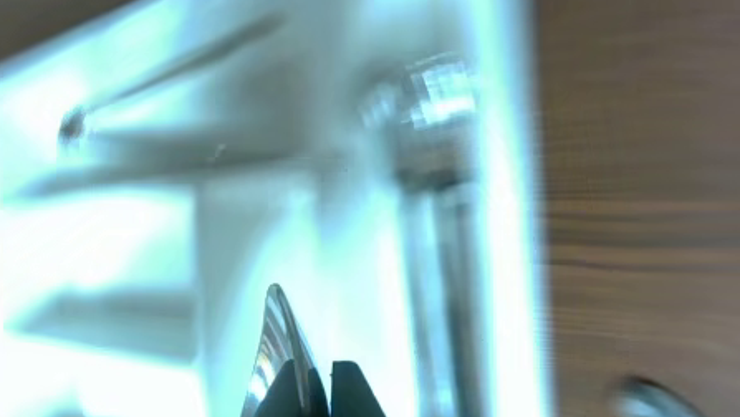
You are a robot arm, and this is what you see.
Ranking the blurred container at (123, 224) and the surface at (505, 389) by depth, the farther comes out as the blurred container at (123, 224).
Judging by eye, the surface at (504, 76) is 24.9 cm from the camera.
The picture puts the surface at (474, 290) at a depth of 25.6 cm.
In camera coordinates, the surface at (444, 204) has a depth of 26.3 cm.
